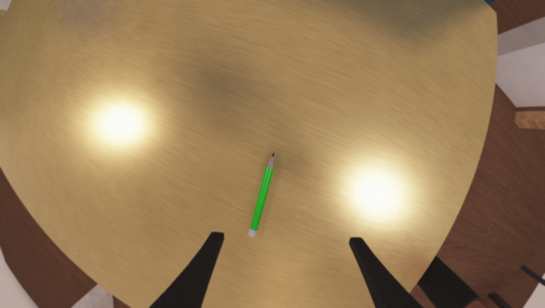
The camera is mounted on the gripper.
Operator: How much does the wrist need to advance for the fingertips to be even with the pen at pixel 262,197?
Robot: 4.6 inches
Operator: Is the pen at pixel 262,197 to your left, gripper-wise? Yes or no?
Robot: yes
